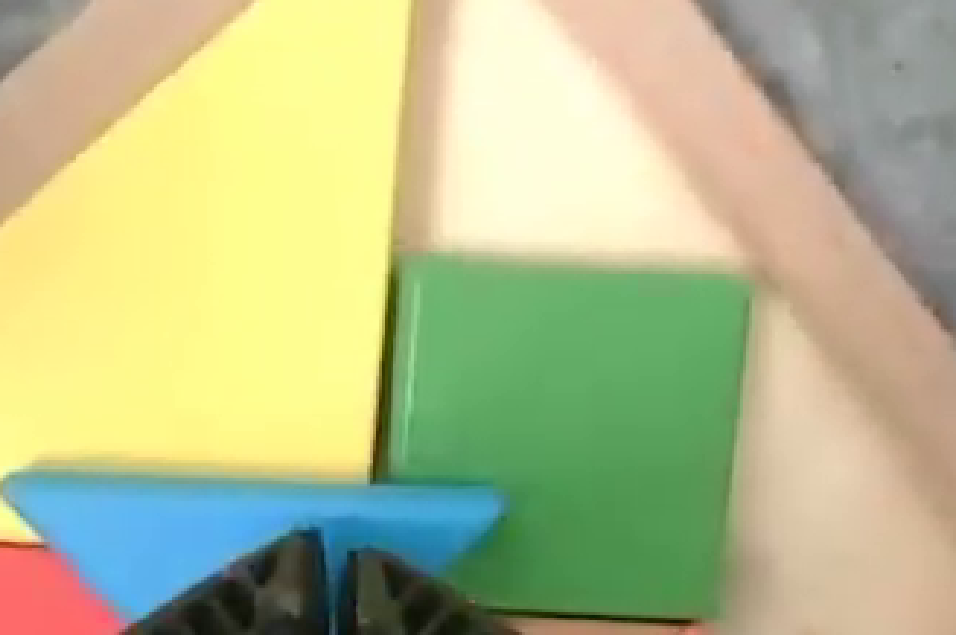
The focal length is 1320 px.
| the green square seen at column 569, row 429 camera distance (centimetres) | 14 |
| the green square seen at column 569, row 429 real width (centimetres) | 4 |
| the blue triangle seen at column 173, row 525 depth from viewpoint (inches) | 5 |
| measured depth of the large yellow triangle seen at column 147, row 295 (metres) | 0.14 |
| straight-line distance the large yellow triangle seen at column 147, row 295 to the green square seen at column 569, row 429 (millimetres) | 46 |
